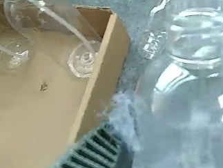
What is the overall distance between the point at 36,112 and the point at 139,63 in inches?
3.83

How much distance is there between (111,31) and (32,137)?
0.363 ft

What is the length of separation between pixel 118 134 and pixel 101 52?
12.3 cm

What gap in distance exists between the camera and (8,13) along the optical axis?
0.685 ft

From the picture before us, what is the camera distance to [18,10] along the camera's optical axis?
0.674 feet

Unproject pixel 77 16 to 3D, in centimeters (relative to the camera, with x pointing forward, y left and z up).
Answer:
(23.5, 2.6, 5.1)

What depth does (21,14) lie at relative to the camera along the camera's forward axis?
208 mm

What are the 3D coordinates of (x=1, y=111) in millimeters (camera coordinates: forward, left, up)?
(294, 96, -24)

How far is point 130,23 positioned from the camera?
0.938 ft

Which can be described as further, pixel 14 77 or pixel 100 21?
pixel 14 77

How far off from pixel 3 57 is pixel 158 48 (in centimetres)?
15.3

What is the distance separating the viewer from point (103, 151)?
0.352 ft

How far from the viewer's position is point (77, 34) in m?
0.236

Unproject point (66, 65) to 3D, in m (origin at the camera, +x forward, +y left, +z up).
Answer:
(0.288, 0.040, 0.016)

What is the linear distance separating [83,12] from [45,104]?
8.6cm

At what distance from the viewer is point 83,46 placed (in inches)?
10.59

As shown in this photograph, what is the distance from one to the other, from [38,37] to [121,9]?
0.097 meters

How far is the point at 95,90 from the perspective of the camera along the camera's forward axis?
227mm

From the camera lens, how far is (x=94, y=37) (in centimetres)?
25.4
